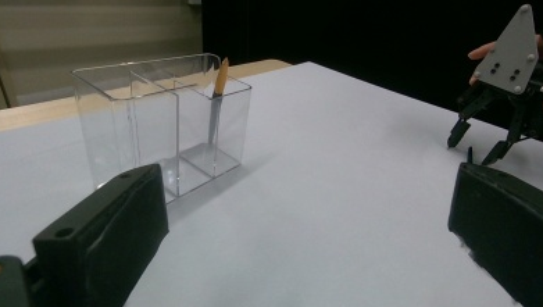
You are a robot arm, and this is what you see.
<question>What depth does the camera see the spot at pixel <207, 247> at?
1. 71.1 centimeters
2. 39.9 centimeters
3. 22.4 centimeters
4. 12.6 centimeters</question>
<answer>3</answer>
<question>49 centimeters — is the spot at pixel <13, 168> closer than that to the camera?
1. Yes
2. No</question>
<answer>1</answer>
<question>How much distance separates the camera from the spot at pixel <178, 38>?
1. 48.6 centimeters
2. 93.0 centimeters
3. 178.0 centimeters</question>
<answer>3</answer>
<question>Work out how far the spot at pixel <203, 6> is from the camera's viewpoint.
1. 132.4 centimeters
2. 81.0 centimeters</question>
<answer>1</answer>
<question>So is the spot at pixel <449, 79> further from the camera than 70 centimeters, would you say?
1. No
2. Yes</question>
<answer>2</answer>
